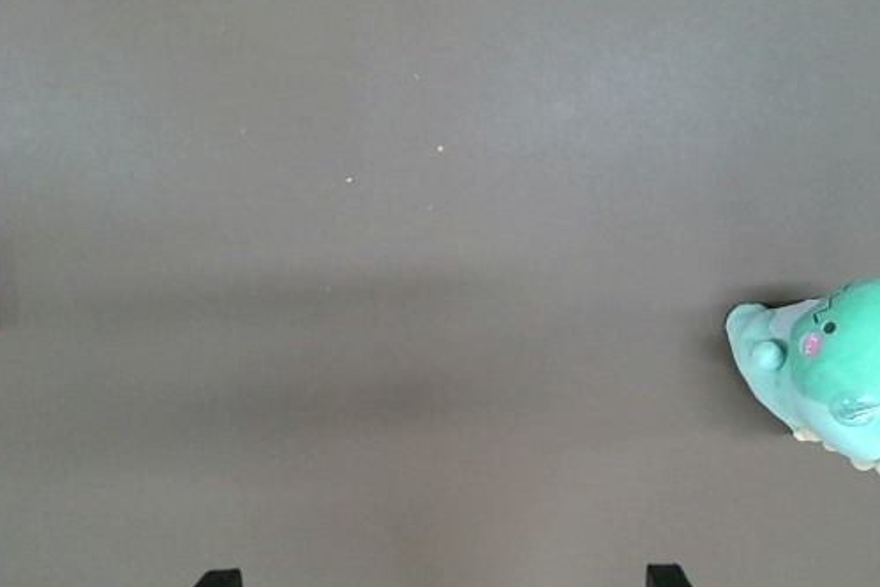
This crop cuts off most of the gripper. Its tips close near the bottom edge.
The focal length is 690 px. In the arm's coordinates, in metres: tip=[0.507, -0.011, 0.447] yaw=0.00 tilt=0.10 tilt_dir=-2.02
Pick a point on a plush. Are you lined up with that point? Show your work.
Plush: at (852, 367)
Spot straight below the gripper: (496, 291)
Offset right in the picture ≈ 0.234 m
Offset up in the picture ≈ -0.025 m
Picture right, in the arm's axes = (cos(yaw), sin(yaw)) = (cos(0.00), sin(0.00)) = (1.000, 0.000)
Picture up, in the arm's axes = (-sin(yaw), cos(yaw)) = (0.000, 1.000)
Move = offset right × picture right + offset up × picture up = 0.234 × (1.000, 0.000) + (-0.025) × (0.000, 1.000) = (0.234, -0.025) m
New position = tip + move = (0.507, -0.011) + (0.234, -0.025) = (0.741, -0.036) m
Length of the move = √(0.234² + (-0.025)²) = 0.235 m
Lined up (within 0.02 m)? 0.235 ≥ 0.02, so no
